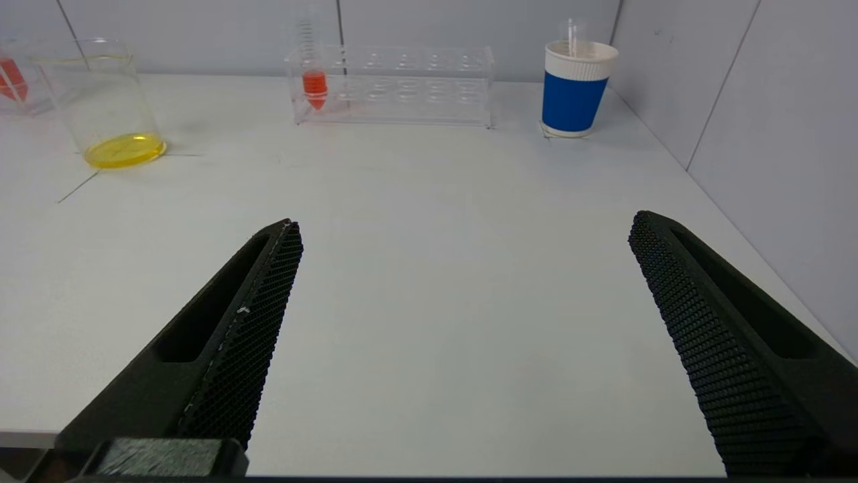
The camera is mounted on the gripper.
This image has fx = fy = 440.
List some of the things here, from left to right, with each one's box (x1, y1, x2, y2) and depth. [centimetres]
clear plastic cup: [31, 38, 166, 168]; 38.7 cm
clear plastic tube: [297, 3, 328, 110]; 50.5 cm
blue paper cup: [542, 41, 618, 138]; 46.0 cm
clear plastic tube: [560, 17, 592, 58]; 62.7 cm

